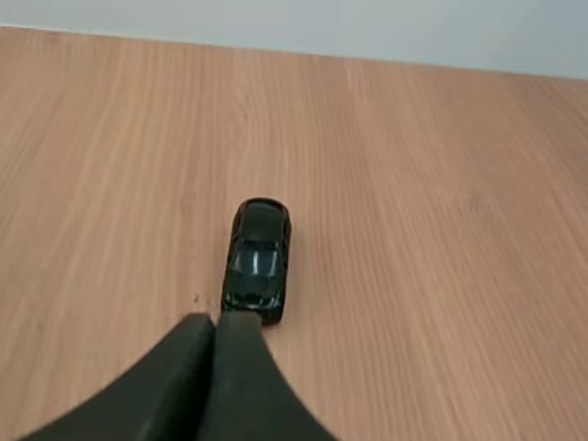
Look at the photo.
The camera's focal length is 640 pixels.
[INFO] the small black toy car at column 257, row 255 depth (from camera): 281 mm
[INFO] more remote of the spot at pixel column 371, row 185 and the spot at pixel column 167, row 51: the spot at pixel column 167, row 51
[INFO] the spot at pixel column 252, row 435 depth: 73 mm
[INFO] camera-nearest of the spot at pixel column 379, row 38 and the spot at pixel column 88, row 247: the spot at pixel column 88, row 247
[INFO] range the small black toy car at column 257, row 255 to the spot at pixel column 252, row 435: 208 mm
